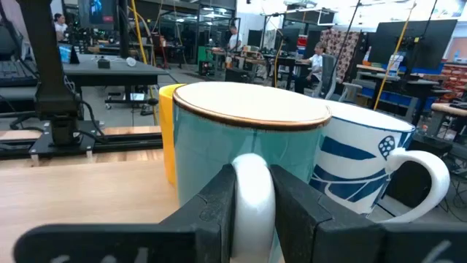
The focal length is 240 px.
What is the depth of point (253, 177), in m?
0.091
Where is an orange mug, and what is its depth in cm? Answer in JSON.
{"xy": [167, 131], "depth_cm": 23.1}
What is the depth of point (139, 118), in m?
3.023
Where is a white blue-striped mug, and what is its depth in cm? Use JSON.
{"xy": [365, 164], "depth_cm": 14.9}
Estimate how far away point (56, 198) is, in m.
0.218
